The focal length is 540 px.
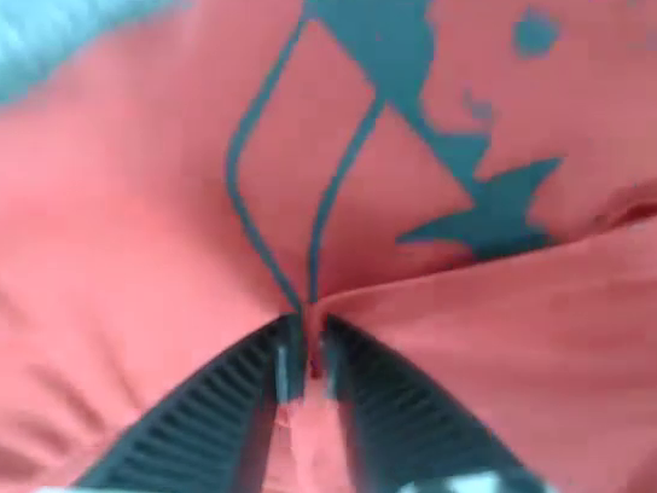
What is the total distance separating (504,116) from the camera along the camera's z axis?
128mm

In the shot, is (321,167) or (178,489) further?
(321,167)

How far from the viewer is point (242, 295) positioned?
0.140 meters

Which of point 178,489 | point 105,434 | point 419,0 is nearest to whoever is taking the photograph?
point 178,489

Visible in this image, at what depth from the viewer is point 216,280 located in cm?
13.9

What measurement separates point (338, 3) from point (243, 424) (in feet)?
0.300

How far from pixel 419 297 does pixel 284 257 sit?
3.6 cm

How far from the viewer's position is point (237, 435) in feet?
0.304

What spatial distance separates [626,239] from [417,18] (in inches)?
2.87

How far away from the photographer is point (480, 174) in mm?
131

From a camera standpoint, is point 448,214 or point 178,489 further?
point 448,214

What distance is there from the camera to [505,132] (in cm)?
12.9

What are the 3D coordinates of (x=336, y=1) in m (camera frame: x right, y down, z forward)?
(0.002, -0.055, 0.122)

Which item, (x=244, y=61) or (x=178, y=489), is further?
(x=244, y=61)

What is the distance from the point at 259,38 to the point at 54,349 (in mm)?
94

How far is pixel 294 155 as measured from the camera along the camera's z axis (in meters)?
0.132

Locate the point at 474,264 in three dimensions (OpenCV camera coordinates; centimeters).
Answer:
(3.7, 0.4, 13.8)

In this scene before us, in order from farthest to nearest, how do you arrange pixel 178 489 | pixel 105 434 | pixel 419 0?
1. pixel 105 434
2. pixel 419 0
3. pixel 178 489

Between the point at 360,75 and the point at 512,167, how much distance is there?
43 mm

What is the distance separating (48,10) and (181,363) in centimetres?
9.6

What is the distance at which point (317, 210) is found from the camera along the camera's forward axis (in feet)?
0.443

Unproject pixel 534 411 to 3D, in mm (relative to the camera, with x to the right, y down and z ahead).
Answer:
(54, 43, 143)

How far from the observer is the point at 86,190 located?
0.132m
